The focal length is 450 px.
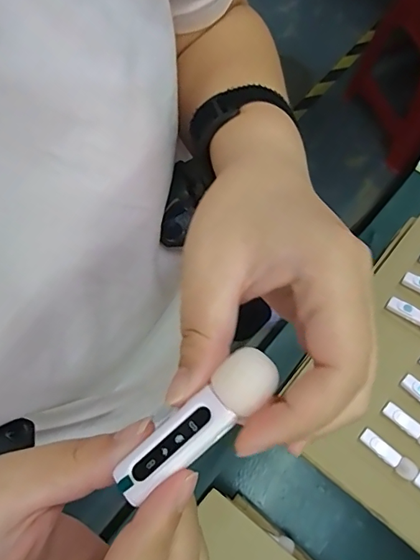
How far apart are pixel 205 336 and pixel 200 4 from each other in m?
0.220

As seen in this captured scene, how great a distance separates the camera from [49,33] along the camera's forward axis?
0.184 meters

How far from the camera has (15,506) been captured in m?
0.161

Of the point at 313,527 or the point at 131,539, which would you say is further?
the point at 313,527

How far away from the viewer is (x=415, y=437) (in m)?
0.452

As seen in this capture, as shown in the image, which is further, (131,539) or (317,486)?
(317,486)

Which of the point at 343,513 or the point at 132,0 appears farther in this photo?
the point at 343,513

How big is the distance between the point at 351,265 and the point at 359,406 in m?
0.049

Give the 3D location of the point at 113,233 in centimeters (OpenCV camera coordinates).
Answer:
(-4.6, -2.3, 23.2)

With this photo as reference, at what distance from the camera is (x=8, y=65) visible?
0.581ft

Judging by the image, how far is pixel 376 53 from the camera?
1.547 meters

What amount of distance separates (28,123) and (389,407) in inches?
17.25

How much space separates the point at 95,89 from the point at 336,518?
531 millimetres

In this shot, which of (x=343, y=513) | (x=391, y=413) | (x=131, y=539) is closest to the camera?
(x=131, y=539)

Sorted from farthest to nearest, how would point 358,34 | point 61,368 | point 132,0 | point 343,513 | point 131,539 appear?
point 358,34, point 343,513, point 61,368, point 132,0, point 131,539

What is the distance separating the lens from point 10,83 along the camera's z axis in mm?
180

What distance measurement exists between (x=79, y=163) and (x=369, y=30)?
173.4 centimetres

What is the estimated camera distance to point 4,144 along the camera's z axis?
18.9 centimetres

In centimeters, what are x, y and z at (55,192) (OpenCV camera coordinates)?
(-6.6, -3.8, 20.8)

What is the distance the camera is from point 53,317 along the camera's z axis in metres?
0.231

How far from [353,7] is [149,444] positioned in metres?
1.925

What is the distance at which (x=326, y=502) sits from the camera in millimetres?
530

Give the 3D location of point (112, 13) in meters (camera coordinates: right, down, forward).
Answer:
(-0.041, -0.117, 0.206)
